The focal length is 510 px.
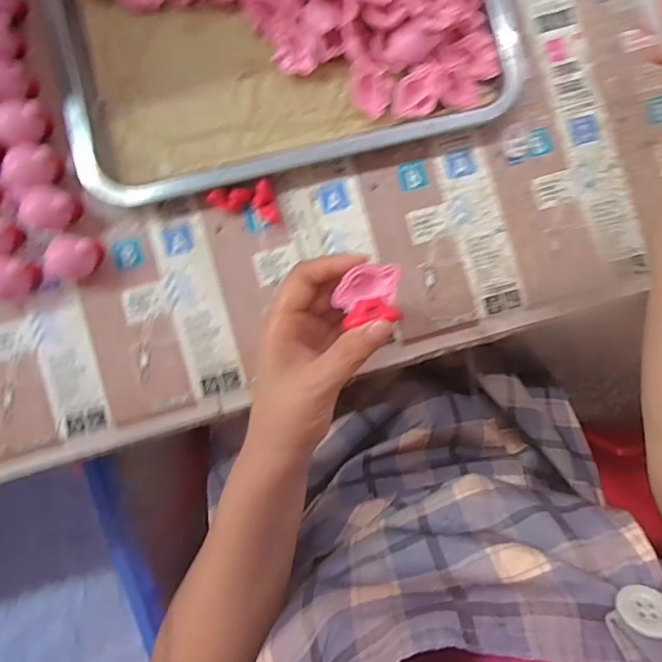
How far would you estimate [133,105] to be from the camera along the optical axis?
363 millimetres

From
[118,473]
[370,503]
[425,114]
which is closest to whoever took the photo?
[425,114]

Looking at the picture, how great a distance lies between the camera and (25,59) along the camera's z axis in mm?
351

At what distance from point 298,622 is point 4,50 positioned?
39.6 centimetres

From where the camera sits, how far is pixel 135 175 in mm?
358

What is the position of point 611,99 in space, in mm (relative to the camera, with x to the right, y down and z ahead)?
(209, -172, 352)

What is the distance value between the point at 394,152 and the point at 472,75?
0.076 metres

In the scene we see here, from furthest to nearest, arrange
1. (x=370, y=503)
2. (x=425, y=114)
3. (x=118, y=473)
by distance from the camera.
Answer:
1. (x=118, y=473)
2. (x=370, y=503)
3. (x=425, y=114)

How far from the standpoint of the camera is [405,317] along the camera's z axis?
0.365 m

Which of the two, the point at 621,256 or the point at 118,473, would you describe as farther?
the point at 118,473

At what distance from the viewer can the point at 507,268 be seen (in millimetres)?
361

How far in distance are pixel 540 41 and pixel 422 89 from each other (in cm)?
10.2

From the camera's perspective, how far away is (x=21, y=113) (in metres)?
0.339

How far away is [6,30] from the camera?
345 millimetres

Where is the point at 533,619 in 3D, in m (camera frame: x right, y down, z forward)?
(0.088, 0.124, 0.222)

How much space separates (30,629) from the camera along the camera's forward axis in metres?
0.693

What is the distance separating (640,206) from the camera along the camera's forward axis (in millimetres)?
354

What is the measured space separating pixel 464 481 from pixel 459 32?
307 mm

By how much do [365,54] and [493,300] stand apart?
19.5cm

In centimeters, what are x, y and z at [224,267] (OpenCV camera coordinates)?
(-7.5, -4.6, 36.6)

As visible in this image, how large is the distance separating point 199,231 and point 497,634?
0.979ft

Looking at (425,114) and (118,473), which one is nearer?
(425,114)
